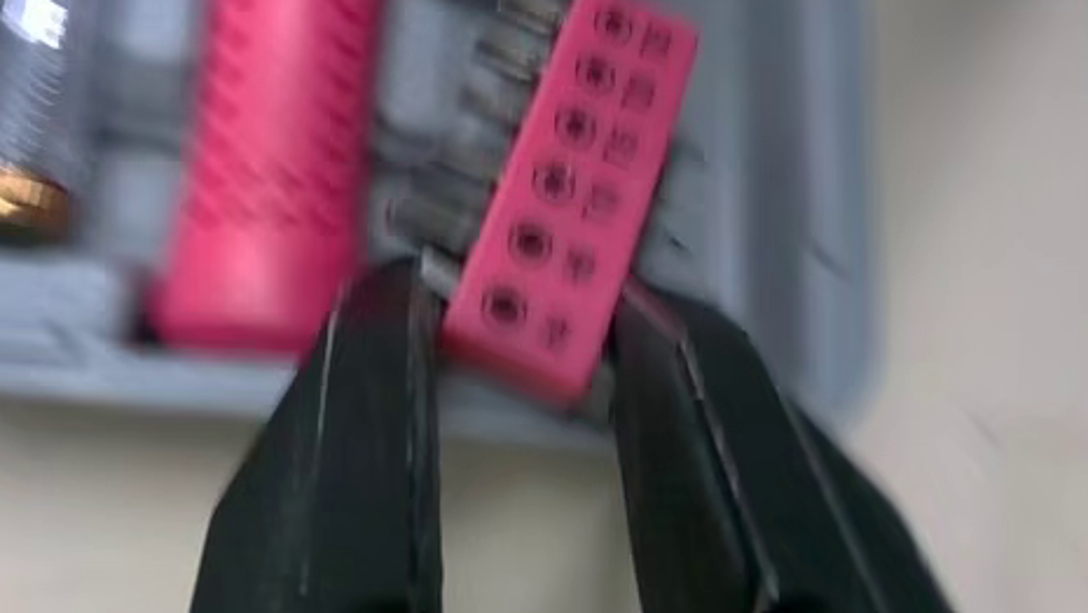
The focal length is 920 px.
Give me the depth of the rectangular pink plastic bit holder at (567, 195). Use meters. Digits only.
0.10
